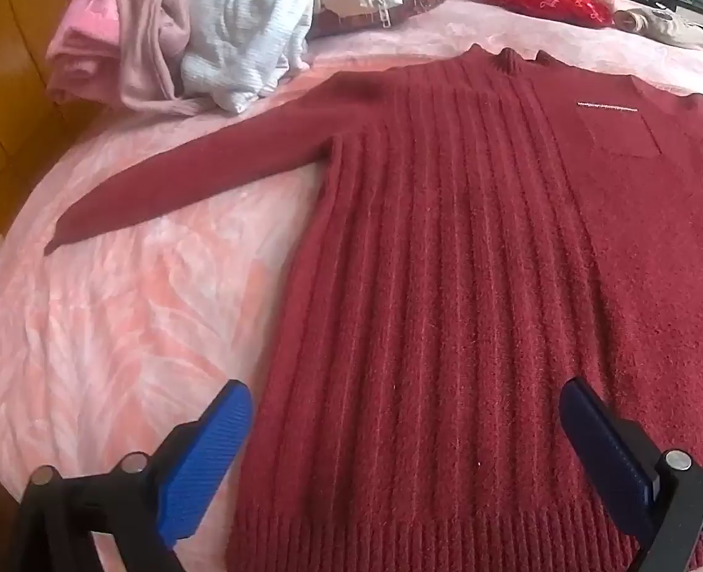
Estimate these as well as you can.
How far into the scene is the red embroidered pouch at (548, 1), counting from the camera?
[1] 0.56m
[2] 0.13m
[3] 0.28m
1
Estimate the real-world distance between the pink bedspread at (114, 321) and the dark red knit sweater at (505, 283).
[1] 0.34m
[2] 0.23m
1
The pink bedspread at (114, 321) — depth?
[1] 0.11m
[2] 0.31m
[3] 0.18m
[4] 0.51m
2
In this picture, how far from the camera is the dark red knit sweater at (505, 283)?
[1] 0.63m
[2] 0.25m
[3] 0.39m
2
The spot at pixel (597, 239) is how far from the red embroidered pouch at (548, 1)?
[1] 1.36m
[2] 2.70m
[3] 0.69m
3
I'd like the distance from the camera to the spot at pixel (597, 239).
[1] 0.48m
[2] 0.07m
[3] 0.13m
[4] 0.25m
4
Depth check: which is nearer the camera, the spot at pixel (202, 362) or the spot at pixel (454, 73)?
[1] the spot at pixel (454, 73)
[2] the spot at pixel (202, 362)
2
